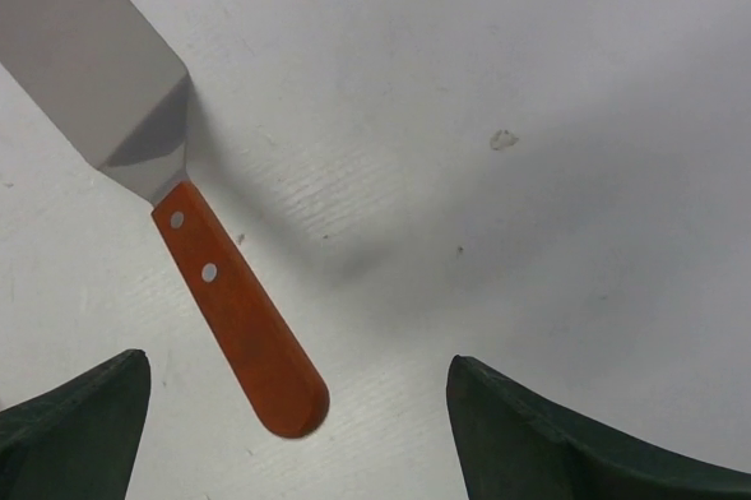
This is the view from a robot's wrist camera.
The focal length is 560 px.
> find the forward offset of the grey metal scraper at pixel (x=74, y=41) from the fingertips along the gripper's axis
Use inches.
7.6 inches
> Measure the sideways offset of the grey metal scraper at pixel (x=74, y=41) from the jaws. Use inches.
4.5 inches left
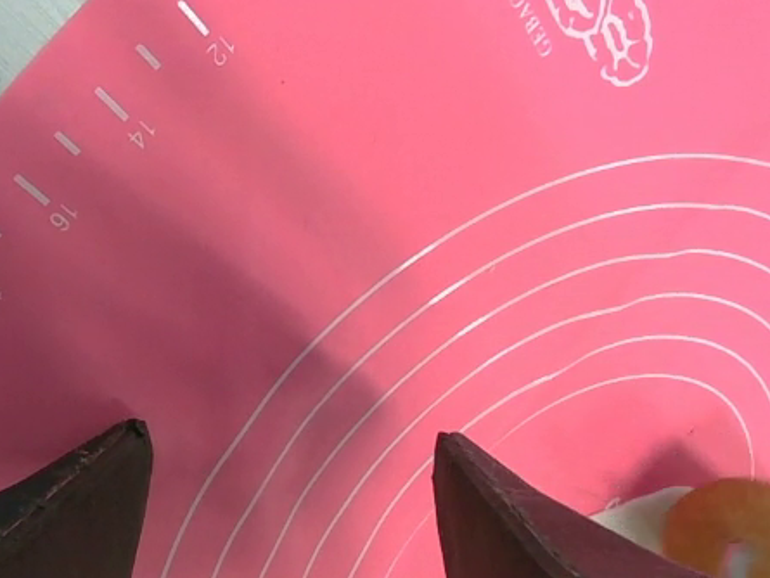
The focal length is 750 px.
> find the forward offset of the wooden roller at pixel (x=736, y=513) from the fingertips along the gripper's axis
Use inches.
0.6 inches
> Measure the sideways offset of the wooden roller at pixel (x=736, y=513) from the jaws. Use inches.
4.8 inches right
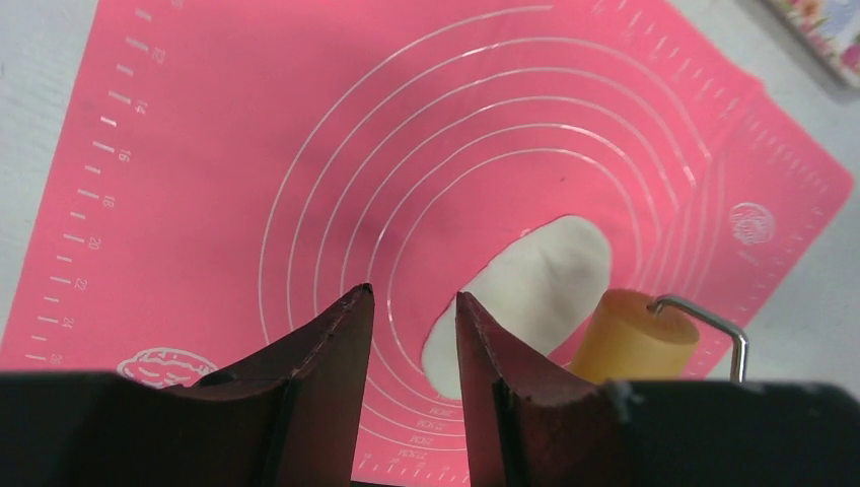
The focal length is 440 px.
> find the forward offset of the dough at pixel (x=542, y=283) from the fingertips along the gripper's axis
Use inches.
2.2 inches
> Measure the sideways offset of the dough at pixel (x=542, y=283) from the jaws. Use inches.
2.6 inches right
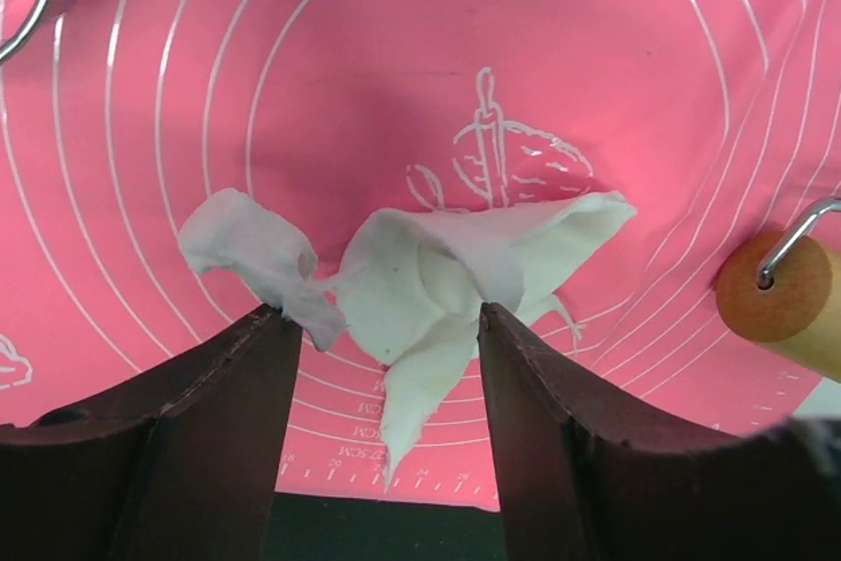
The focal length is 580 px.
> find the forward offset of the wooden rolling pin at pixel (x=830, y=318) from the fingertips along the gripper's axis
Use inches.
0.6 inches
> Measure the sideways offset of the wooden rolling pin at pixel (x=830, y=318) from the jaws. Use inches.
5.4 inches right
